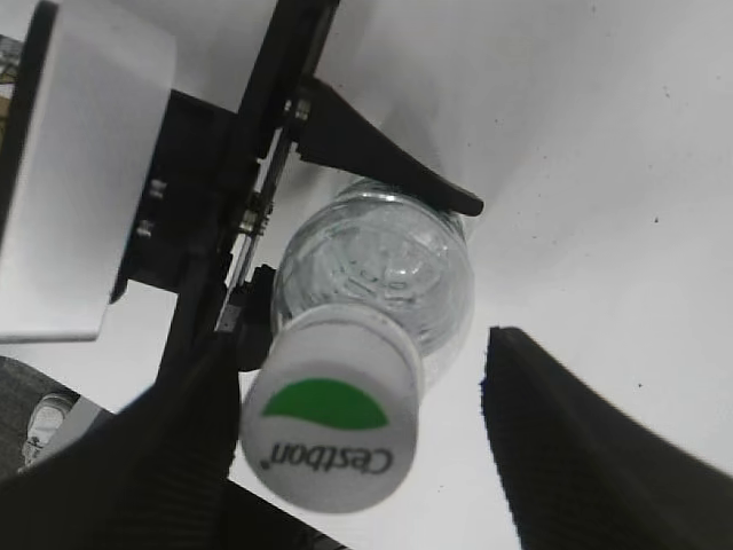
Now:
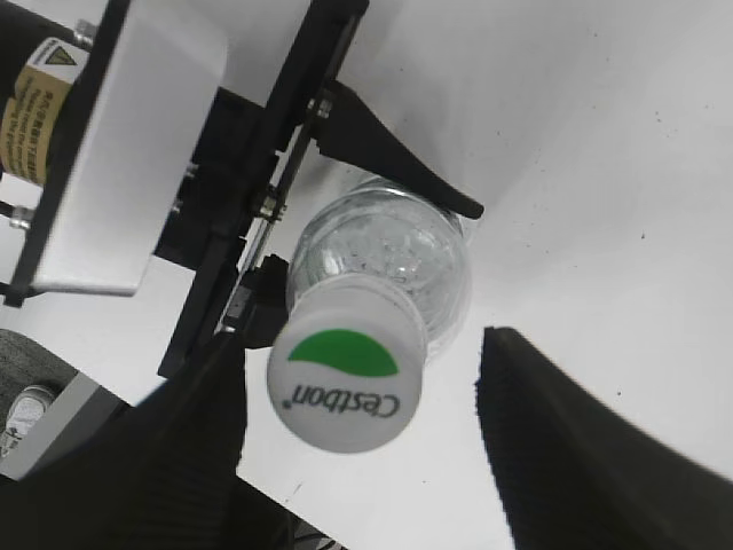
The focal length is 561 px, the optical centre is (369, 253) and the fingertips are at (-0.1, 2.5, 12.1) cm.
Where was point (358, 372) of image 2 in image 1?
[342, 426]
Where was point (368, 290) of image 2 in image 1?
[351, 324]
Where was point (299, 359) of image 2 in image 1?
[275, 413]
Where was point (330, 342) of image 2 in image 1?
[309, 393]
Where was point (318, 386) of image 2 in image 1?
[299, 443]
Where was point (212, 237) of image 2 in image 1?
[189, 258]
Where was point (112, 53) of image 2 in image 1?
[41, 72]
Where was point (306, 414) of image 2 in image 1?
[287, 474]
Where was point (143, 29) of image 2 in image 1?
[73, 42]
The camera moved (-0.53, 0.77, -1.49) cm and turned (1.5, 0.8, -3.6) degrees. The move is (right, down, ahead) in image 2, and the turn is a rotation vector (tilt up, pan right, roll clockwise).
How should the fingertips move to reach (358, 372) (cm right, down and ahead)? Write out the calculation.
In image 1: (342, 426)
Lens distortion: small
With the camera's turn undone = (342, 426) rotated by (-1.5, -0.8, 3.6) degrees = (323, 440)
Shift in y = 440 - 372 = 68 px
Pixels from centre = 440 - 253 = 187 px
Depth = (focal length × move down - pixels from centre × move ahead) / shift = (561 × 0.77 - 187 × (-1.49)) / 68 = (431.97 - (-278.63)) / 68 = 710.6 / 68 = 10.5 cm
Right of the camera = (x - centre x) × depth / focal length = (358 - 369) × 10.5 / 561 = -0.2 cm
Down from the camera = (y - centre y) × depth / focal length = (372 - 253) × 10.5 / 561 = 2.2 cm
Offset = (right, down, depth) - fingertips = (-0.2, 2.2, 10.5) - (-0.1, 2.5, 12.1) = (-0.1, -0.3, -1.6) cm
Between the fingers? yes
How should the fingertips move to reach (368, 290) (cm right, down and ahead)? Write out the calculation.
In image 1: (351, 324)
Lens distortion: small
With the camera's turn undone = (351, 324) rotated by (-1.5, -0.8, 3.6) degrees = (338, 337)
Shift in y = 337 - 290 = 47 px
Pixels from centre = 337 - 253 = 84 px
Depth = (focal length × move down - pixels from centre × move ahead) / shift = (561 × 0.77 - 84 × (-1.49)) / 47 = (431.97 - (-125.16)) / 47 = 557.13 / 47 = 11.9 cm
Right of the camera = (x - centre x) × depth / focal length = (368 - 369) × 11.9 / 561 = 0.0 cm
Down from the camera = (y - centre y) × depth / focal length = (290 - 253) × 11.9 / 561 = 0.8 cm
Offset = (right, down, depth) - fingertips = (0.0, 0.8, 11.9) - (-0.1, 2.5, 12.1) = (0.1, -1.7, -0.2) cm
Between the fingers? maybe
